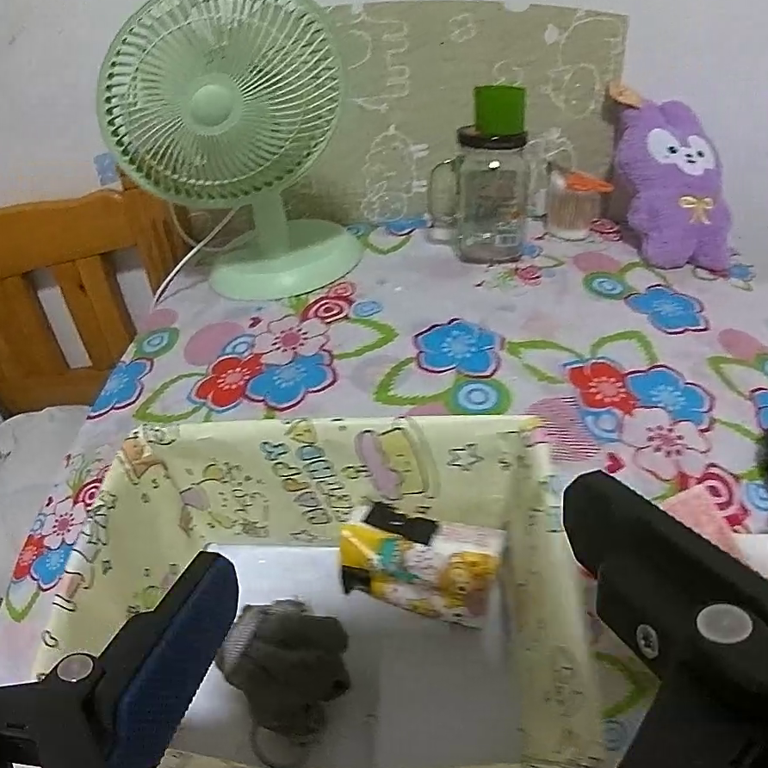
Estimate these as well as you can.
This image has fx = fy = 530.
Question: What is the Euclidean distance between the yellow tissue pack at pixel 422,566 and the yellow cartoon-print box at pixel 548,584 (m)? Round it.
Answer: Roughly 0.07 meters.

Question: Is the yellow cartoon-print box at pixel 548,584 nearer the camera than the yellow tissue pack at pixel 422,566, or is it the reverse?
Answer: The yellow cartoon-print box is closest.

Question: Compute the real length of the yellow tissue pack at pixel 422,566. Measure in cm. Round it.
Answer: 7 centimeters.

